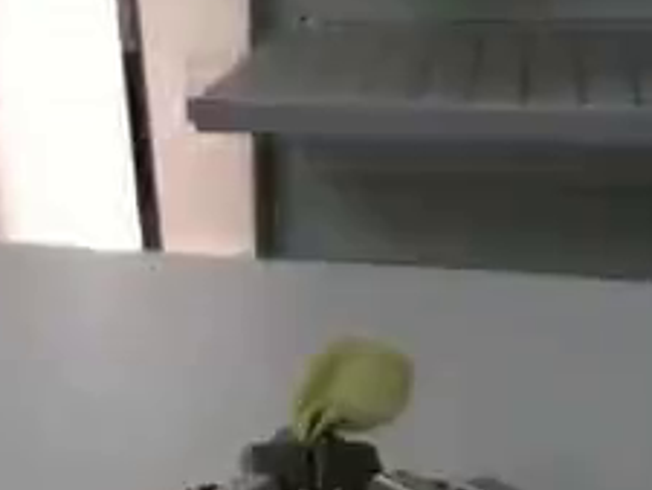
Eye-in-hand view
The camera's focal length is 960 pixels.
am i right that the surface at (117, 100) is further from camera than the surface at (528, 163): Yes.
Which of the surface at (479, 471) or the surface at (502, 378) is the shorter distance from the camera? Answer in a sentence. That would be the surface at (479, 471).
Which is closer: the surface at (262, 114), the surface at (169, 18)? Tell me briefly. The surface at (262, 114), I think.
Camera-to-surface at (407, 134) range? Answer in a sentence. The surface at (407, 134) sits about 1003 millimetres away.
